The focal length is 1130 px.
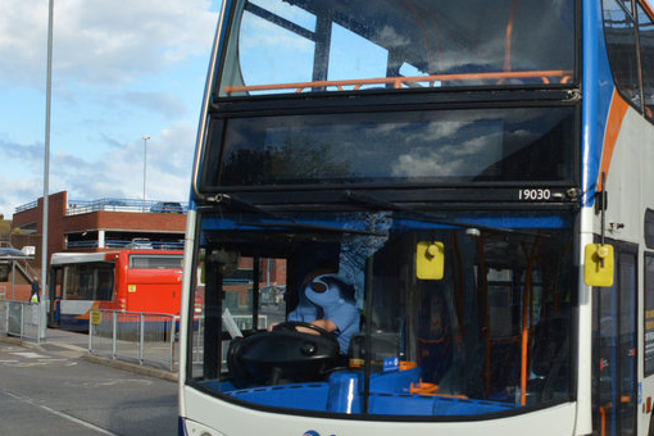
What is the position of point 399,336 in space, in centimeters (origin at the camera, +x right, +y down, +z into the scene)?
(43, 69, 659)

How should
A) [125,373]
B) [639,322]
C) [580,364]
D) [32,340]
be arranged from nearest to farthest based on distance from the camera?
[580,364] < [639,322] < [125,373] < [32,340]

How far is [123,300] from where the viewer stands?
134 ft

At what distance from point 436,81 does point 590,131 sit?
98 cm

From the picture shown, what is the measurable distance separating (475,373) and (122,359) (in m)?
20.7

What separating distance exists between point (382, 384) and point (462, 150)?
1.43 m

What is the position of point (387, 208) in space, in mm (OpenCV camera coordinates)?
(355, -56, 6526)

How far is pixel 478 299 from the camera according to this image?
21.1ft

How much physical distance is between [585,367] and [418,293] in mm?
1065

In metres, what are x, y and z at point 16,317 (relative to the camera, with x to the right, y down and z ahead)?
(-9.52, 3.09, 36.86)

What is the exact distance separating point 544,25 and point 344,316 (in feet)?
6.95

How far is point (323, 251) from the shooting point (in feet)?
22.6

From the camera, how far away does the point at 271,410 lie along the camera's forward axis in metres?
6.72

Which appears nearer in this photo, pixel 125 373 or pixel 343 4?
pixel 343 4

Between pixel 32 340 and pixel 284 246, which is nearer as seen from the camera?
pixel 284 246

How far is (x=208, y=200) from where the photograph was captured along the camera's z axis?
7.12 m

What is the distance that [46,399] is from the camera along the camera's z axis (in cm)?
1892

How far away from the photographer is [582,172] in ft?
20.4

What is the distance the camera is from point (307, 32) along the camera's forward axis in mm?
7467

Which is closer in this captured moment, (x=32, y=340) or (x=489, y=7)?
(x=489, y=7)

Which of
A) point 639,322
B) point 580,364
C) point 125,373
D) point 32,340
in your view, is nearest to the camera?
point 580,364

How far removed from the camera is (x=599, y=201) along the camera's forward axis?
6314mm

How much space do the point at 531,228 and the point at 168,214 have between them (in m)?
72.5
